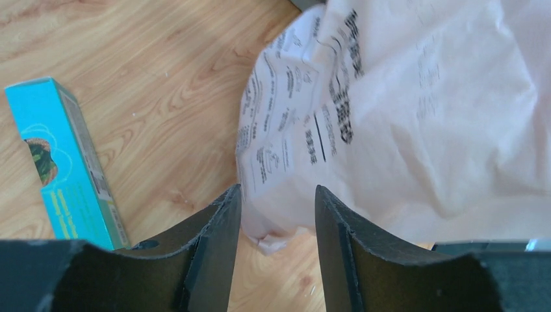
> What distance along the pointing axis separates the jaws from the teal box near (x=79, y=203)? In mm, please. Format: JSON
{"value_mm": 46}
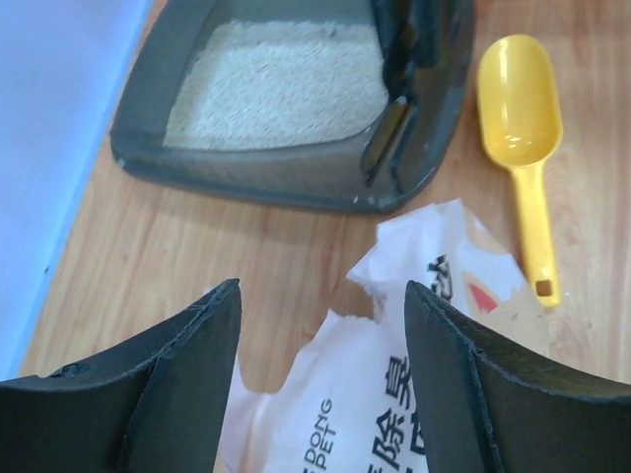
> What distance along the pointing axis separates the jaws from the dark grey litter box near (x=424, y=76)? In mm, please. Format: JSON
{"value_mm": 94}
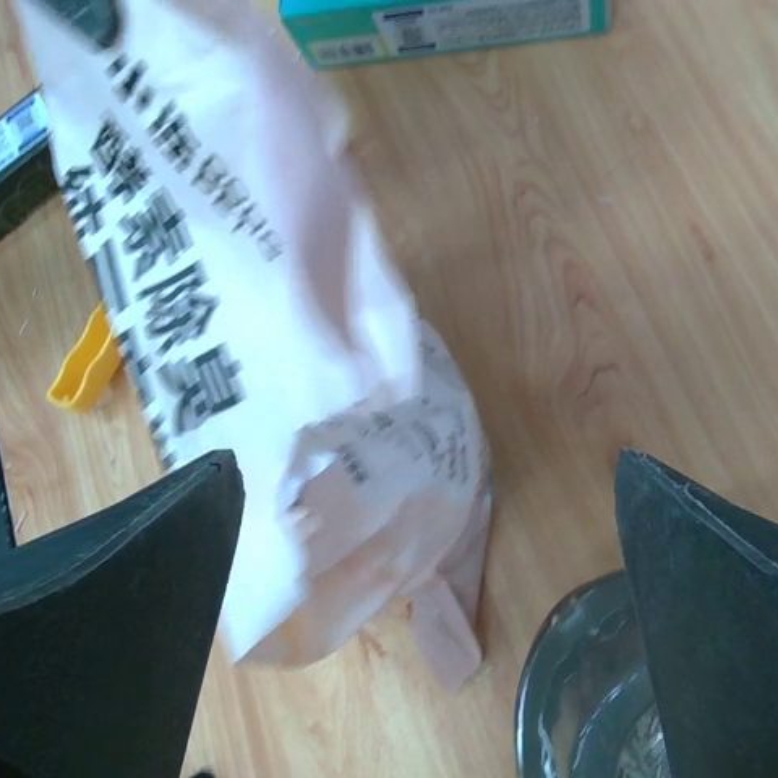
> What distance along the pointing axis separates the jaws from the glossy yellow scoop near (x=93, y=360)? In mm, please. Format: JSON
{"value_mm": 200}
